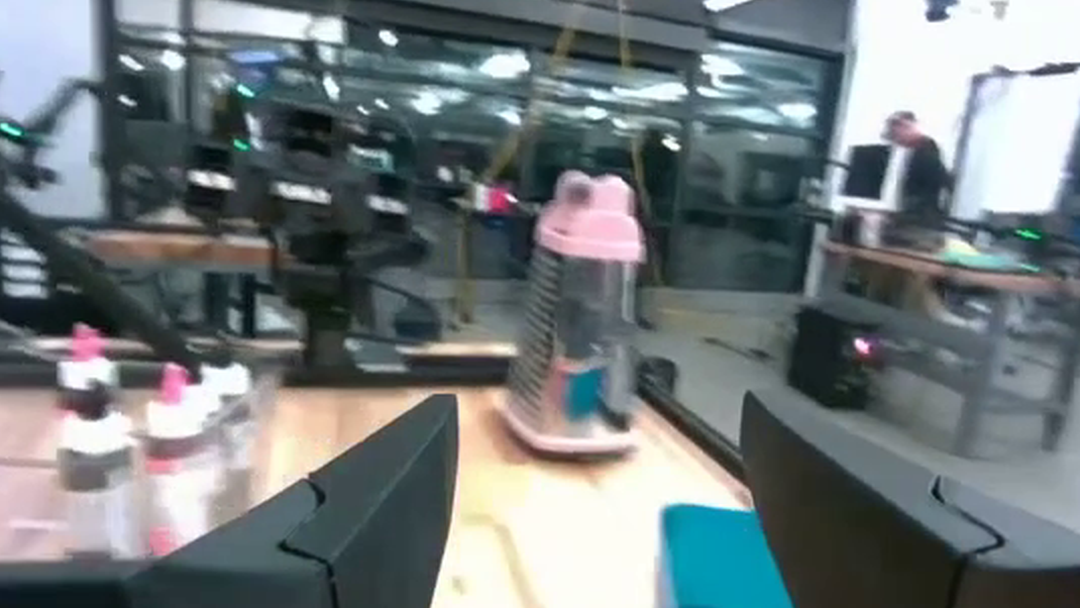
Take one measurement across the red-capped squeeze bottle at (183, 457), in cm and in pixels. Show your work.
Actual span ≈ 4.2 cm
Opposite edges: (145, 460), (216, 456)
Span in pixels = √((216 − 145)² + (460 − 456)²) = 71 px
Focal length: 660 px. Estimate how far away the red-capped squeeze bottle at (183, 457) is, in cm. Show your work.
Distance = focal length × actual span / span in pixels = 660 × 4.2 / 71 = 39.0 cm
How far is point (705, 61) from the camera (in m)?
4.769
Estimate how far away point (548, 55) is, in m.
4.391
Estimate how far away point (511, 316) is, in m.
4.300
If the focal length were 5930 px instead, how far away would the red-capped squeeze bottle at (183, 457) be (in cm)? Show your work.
Distance = focal length × actual span / span in pixels = 5930 × 4.2 / 71 = 350.8 cm
